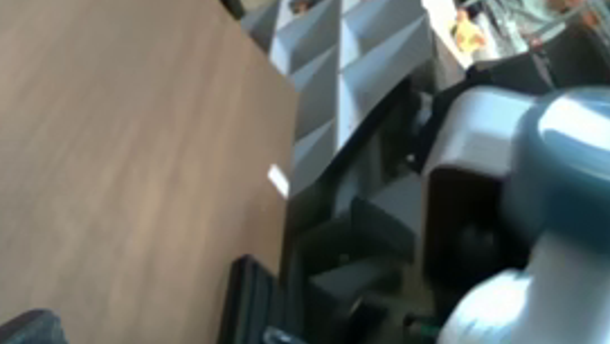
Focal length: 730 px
Is the point at (485, 230) nearer than 0.08 m to the camera or not? (Y/N)

N

Could you estimate how far the point at (332, 50) is from the camera? I need it in m.

The point at (332, 50) sits about 1.885 m away.

please estimate depth for the point at (473, 122)
I need it in m.

0.143 m.

What's nearer the camera in this picture, the point at (345, 32) or the point at (113, 100)?

The nearer one is the point at (113, 100).

I'd like the distance from the camera to the point at (149, 61). I need it in m.

Its depth is about 0.713 m.

